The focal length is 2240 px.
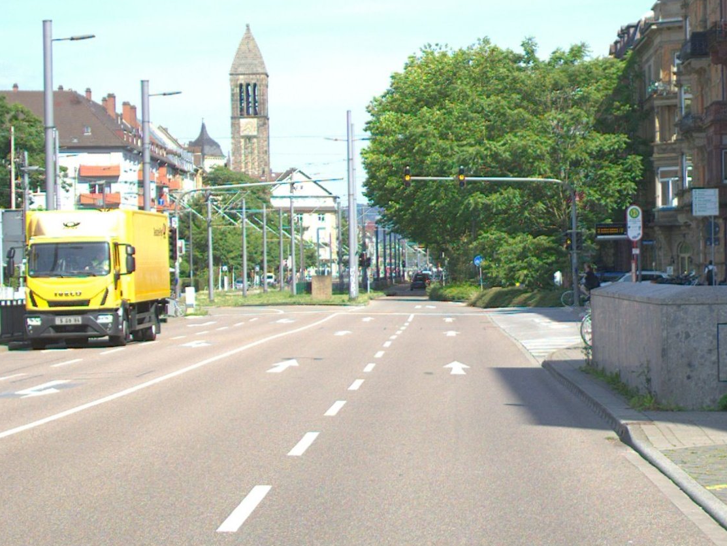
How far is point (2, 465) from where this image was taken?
1770 cm

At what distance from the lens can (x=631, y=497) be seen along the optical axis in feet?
50.6

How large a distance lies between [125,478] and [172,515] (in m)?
2.52

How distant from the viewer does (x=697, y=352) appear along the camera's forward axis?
2383cm

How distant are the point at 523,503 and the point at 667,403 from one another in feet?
30.9

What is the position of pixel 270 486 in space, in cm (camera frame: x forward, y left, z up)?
(1608, 67, -152)

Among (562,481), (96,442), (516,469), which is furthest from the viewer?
(96,442)

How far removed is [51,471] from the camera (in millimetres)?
17193

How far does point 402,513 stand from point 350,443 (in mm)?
6096

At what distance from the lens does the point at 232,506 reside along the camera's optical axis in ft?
48.1

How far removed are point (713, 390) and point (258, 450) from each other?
250 inches

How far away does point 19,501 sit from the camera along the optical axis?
14934mm

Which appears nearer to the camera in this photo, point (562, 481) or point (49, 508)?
point (49, 508)

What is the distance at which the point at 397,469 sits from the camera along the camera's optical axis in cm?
1749

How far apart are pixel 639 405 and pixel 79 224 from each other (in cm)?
3092

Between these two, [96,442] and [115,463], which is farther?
[96,442]

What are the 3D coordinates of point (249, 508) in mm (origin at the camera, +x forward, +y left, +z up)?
(14506, 740, -1512)

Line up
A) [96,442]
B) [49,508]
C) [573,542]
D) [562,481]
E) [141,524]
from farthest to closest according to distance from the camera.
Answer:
1. [96,442]
2. [562,481]
3. [49,508]
4. [141,524]
5. [573,542]

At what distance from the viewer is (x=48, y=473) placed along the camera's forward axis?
17080 millimetres

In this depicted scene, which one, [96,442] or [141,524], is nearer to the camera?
[141,524]

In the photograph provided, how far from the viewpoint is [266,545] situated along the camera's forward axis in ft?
41.2

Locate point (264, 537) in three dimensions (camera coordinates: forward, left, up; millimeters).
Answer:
(12937, 568, -1515)

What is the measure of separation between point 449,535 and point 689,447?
6717 mm
